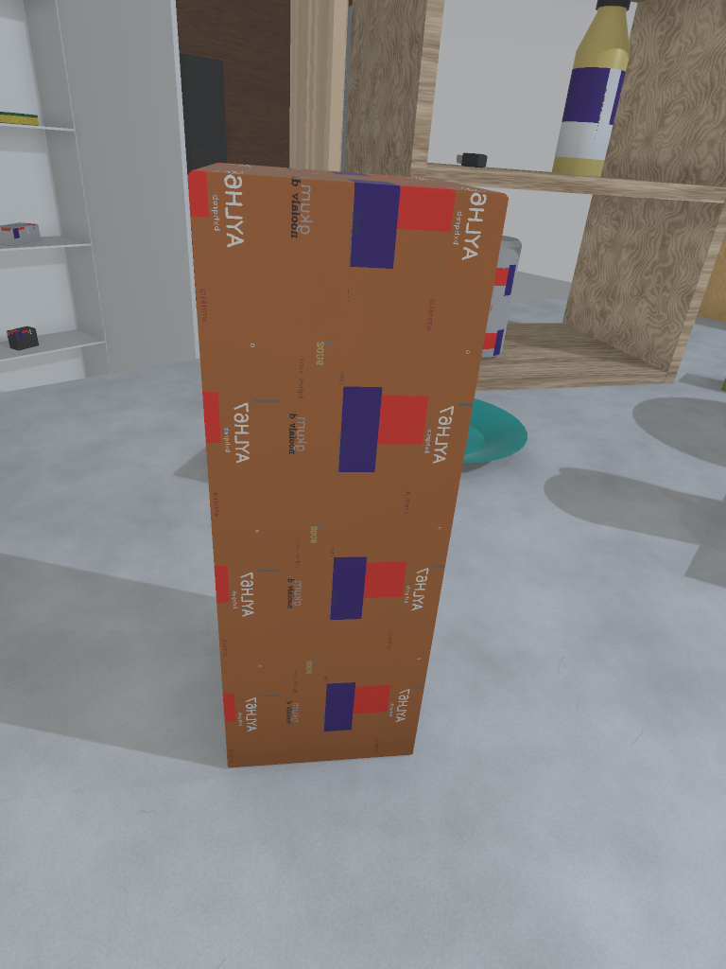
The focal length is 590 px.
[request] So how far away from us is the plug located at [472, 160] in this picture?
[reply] Approximately 55.7 centimeters.
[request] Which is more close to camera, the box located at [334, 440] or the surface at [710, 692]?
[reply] It's the box located at [334, 440].
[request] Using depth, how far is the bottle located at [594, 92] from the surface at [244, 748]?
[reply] Estimated: 64.5 centimeters.
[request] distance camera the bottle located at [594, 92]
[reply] 56.5 centimeters.
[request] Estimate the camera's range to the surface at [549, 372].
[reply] It's roughly 62.6 centimeters from the lens.
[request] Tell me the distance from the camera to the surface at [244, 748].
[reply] Approximately 21.4 centimeters.
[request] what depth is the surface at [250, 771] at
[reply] About 21.9 centimeters from the camera.
